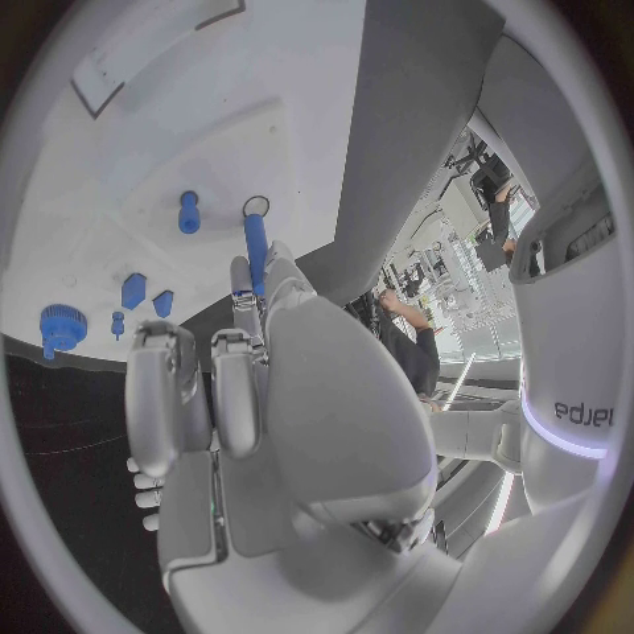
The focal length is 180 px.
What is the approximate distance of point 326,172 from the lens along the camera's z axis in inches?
5.36

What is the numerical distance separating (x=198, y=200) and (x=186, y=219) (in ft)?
0.073

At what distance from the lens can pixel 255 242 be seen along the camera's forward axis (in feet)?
0.421

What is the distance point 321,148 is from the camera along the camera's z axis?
4.46 inches

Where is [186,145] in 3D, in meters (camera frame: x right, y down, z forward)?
(-0.068, -0.075, 0.066)

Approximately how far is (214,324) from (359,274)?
34.2 centimetres

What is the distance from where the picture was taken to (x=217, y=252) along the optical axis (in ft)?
0.492

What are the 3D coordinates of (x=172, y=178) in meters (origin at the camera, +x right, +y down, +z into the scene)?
(-0.083, -0.066, 0.075)

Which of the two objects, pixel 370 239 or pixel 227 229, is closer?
pixel 227 229

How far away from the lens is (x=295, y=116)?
8.4cm

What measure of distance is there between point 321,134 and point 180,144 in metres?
0.092

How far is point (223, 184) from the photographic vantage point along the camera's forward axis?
99 millimetres

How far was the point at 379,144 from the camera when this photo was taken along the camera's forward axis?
129mm

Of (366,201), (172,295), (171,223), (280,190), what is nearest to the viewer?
(171,223)

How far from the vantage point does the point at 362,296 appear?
28.58 inches

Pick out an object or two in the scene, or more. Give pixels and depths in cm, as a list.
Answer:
- slim blue peg (252, 247): 12.8 cm
- short blue pin (189, 210): 8.5 cm

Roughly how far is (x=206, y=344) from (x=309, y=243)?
0.280 meters

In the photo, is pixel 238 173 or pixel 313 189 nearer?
pixel 238 173
